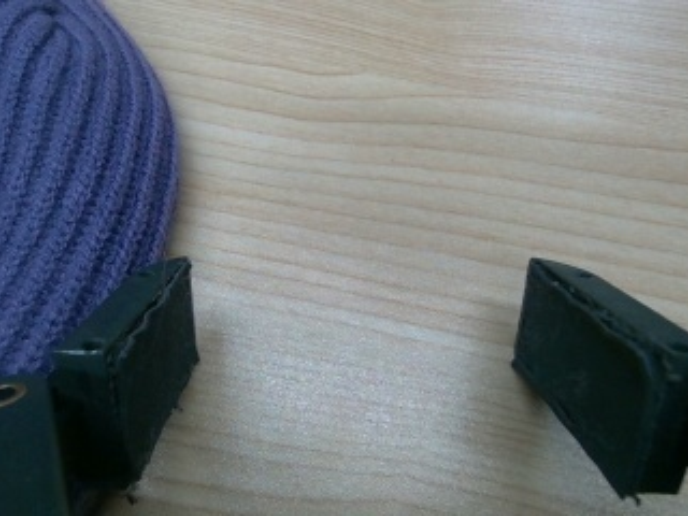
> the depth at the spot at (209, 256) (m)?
~0.114 metres
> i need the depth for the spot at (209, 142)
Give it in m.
~0.130 metres
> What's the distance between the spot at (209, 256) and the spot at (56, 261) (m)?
~0.034 metres
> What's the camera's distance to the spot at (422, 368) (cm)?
~10.5 centimetres
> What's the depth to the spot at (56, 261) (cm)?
~8.9 centimetres
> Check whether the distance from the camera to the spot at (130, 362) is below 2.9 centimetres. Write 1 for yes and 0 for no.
0
